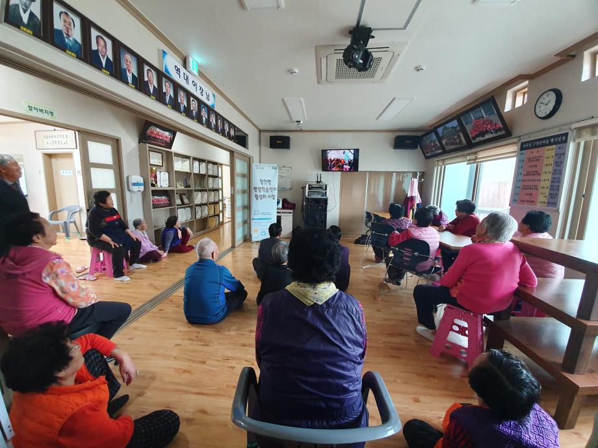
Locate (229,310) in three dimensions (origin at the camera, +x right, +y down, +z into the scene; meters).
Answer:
(-0.70, 0.88, 2.32)

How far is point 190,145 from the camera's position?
537 cm

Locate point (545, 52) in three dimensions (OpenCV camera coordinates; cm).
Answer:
(273, -191, 252)

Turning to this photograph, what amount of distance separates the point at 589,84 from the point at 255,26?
346 cm

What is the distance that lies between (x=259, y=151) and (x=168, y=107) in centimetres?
394

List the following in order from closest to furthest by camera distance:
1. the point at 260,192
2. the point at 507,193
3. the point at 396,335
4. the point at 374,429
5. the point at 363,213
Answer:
the point at 374,429
the point at 396,335
the point at 507,193
the point at 260,192
the point at 363,213

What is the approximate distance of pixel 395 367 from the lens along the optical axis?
1.76m

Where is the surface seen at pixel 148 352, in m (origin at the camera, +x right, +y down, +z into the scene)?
(-1.22, 1.04, 1.84)

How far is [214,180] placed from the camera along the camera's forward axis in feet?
22.3

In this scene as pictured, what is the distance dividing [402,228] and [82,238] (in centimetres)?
663

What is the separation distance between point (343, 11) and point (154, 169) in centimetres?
413

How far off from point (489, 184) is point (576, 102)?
1767mm

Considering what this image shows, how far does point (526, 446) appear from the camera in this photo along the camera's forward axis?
0.72 metres

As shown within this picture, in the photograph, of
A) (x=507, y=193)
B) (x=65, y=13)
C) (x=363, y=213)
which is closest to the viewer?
(x=65, y=13)

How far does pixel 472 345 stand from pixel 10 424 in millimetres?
2658

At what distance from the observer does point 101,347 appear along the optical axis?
1196mm

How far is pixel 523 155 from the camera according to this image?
311 centimetres

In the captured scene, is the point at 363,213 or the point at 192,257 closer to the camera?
the point at 192,257

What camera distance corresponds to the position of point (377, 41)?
2.37m

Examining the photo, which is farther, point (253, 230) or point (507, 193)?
point (253, 230)

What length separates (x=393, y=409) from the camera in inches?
29.9

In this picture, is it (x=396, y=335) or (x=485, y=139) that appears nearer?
(x=396, y=335)

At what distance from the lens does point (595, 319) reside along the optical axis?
120cm
